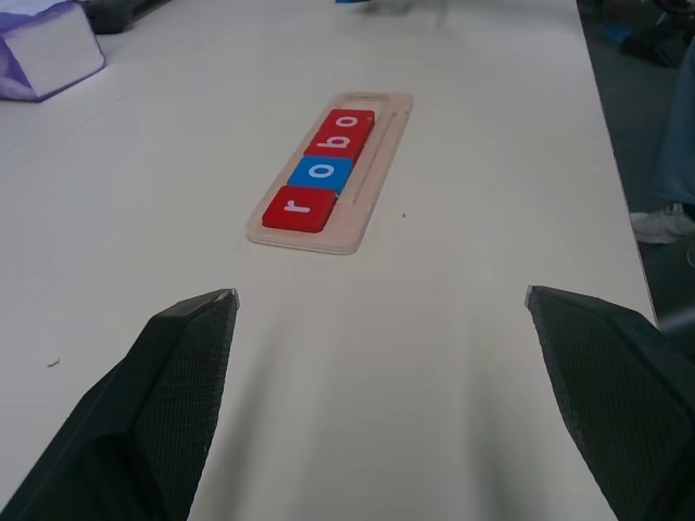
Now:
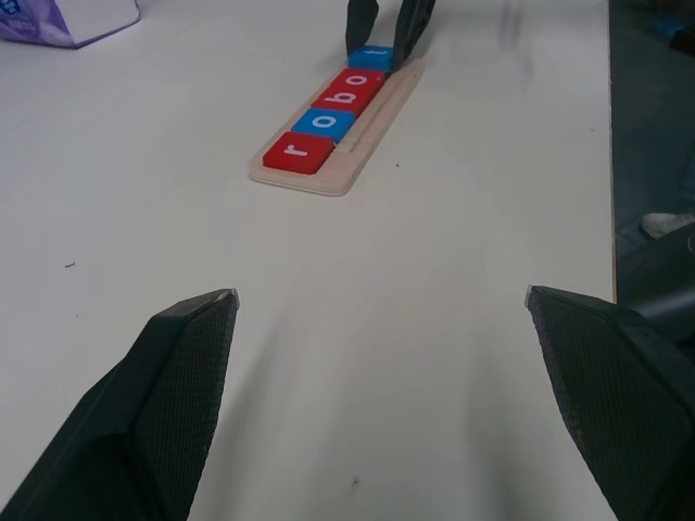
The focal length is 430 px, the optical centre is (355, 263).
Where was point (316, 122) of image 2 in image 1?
[313, 172]
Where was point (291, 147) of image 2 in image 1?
[291, 202]
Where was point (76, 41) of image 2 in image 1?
[39, 94]
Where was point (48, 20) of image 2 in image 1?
[6, 74]
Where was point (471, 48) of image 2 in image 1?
[456, 78]
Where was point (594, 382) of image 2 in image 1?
on the gripper
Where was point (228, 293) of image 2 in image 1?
on the gripper
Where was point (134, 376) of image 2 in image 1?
on the gripper
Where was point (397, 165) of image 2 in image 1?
[405, 213]
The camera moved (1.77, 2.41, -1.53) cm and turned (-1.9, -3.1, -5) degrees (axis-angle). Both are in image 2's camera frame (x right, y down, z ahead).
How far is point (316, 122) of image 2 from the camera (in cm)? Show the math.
Match in image 1: (313, 172)
Lens distortion: small
Corrected for the turn = (313, 172) rotated by (1.9, 3.1, 5) degrees = (345, 155)
Parallax in y = 155 − 122 = 33 px
Pixels from centre = 155 − 263 = -108 px
Depth = (focal length × move down − pixels from centre × move ahead) ÷ parallax = (430 × 2.41 − (-108) × (-1.53)) ÷ 33 = (1036.3 − 165.24) ÷ 33 = 871.06 ÷ 33 = 26.4 cm
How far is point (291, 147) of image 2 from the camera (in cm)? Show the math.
Match in image 1: (291, 202)
Lens distortion: small
Corrected for the turn = (291, 202) rotated by (1.9, 3.1, 5) degrees = (320, 183)
Parallax in y = 183 − 147 = 36 px
Pixels from centre = 183 − 263 = -80 px
Depth = (focal length × move down − pixels from centre × move ahead) ÷ parallax = (430 × 2.41 − (-80) × (-1.53)) ÷ 36 = (1036.3 − 122.4) ÷ 36 = 913.9 ÷ 36 = 25.4 cm
